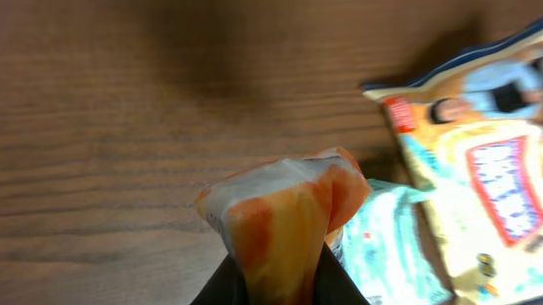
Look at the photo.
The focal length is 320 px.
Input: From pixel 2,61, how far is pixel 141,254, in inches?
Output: Approx. 5.8 inches
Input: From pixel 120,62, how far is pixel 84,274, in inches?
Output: Approx. 5.6 inches
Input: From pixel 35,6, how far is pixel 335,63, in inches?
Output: Approx. 7.8 inches
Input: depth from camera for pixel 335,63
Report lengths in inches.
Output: Approx. 9.4 inches
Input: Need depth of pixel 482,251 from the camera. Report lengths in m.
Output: Approx. 0.231 meters
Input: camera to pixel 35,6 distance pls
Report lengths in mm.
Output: Approx. 192 millimeters
